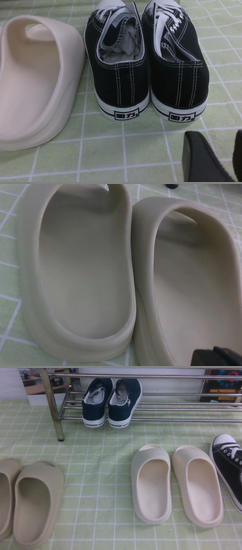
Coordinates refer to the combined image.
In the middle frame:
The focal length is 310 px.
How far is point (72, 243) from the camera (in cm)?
30.0
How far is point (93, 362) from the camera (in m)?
0.233
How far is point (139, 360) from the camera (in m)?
0.238
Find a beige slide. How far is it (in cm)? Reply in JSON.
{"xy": [192, 282], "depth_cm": 30.2}
